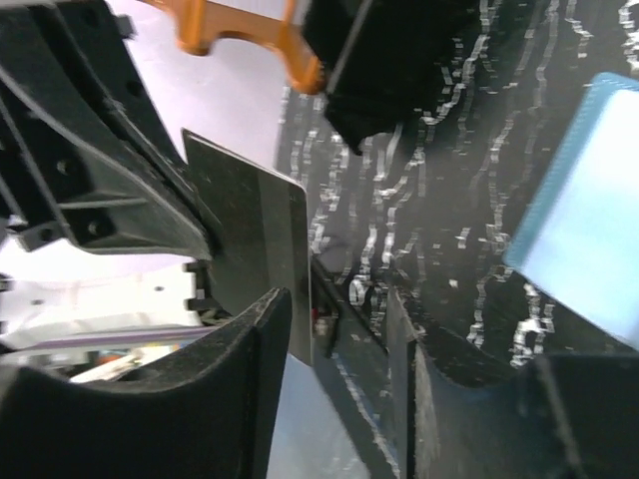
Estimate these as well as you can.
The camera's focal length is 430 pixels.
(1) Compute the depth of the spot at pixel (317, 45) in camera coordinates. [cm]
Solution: 41.8 cm
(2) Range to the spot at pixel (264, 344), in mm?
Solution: 103 mm
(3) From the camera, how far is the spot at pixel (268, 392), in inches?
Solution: 4.3 in
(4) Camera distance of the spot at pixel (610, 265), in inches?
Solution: 7.0 in
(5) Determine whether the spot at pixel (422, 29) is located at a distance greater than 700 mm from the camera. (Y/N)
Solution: N
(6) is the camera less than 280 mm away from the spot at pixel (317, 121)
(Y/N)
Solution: N
